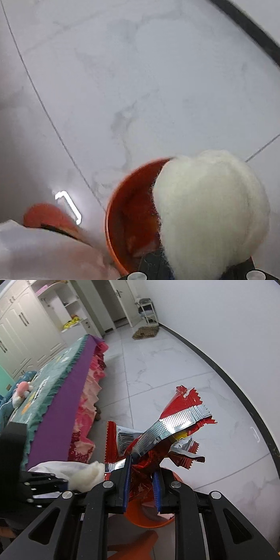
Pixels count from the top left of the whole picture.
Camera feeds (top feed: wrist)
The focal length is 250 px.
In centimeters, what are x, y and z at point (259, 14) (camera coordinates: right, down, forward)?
(41.3, -49.5, 75.7)

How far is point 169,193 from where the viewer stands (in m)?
0.096

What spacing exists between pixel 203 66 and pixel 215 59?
0.059 m

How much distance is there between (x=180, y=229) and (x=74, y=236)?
1.628 feet

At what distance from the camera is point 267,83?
0.769 m

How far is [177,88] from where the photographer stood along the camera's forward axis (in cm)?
74.4

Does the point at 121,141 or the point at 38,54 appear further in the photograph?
the point at 38,54

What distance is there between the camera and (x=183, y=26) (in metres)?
0.848

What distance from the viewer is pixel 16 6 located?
927mm

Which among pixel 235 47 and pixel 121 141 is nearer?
pixel 121 141

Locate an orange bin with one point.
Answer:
[131, 207]

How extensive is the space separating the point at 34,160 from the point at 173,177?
0.645 meters

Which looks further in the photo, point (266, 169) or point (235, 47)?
point (235, 47)

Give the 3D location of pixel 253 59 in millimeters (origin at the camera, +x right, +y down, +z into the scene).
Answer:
(399, -309, 805)

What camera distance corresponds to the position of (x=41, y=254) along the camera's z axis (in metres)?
0.261

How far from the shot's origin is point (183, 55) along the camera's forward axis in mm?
794

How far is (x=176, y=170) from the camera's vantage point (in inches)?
4.03

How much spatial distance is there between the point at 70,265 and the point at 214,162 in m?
0.284
